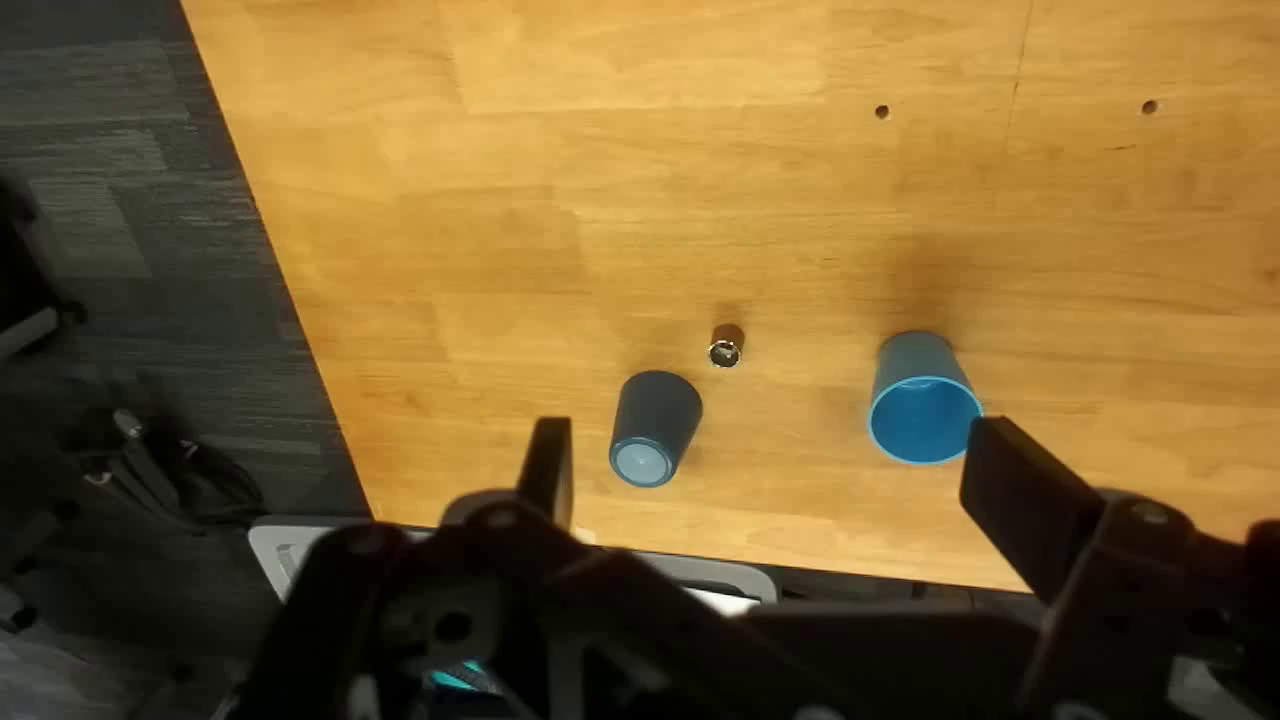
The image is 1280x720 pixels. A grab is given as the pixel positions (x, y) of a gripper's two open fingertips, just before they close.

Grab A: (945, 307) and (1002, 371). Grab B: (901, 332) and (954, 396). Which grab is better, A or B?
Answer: B

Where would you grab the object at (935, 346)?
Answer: [[855, 376], [981, 365]]

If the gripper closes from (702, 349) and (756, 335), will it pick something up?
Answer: Yes

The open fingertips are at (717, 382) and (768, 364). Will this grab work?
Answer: No

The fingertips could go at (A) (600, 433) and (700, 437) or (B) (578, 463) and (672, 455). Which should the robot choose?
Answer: A

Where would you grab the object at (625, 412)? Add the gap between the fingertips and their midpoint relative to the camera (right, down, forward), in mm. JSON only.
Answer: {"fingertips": [[601, 414], [697, 465]], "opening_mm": 90, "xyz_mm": [6, 63, 603]}

